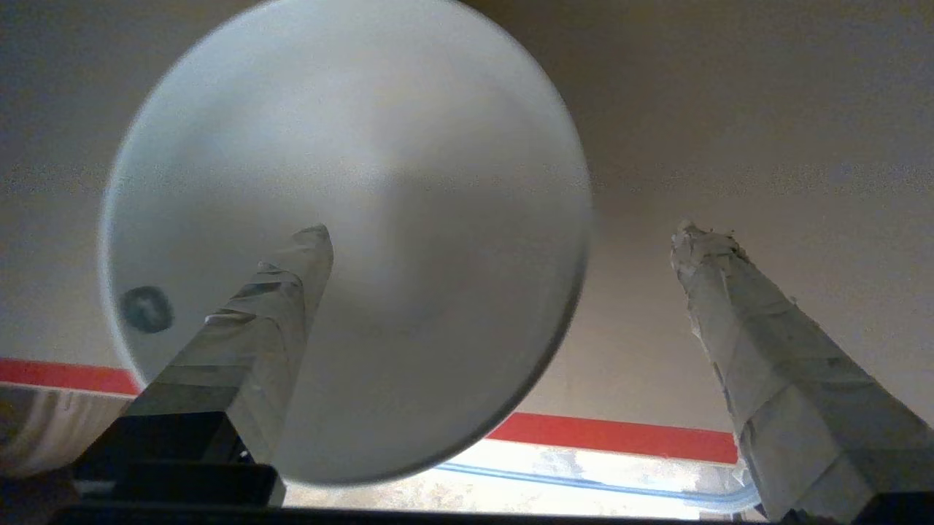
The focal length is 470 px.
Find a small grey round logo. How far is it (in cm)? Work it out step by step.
Pixel: (144, 303)
Endpoints: (140, 287), (152, 332)
Size in the image = √((152 - 140)² + (332 - 287)²) = 47 px
Real size ≈ 1.2 cm
Distance = focal length × real size / size in the image = 470 × 1.2 / 47 = 12.0 cm
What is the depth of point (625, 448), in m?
0.15
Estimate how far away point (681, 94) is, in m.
0.17
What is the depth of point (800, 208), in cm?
15.6
